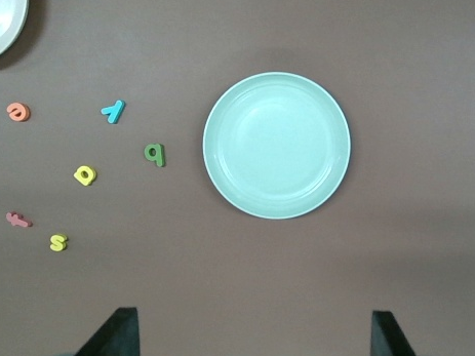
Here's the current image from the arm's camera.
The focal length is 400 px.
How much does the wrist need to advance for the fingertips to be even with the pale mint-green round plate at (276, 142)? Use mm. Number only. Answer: 402
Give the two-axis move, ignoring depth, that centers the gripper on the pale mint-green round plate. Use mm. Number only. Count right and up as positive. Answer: 3, 60
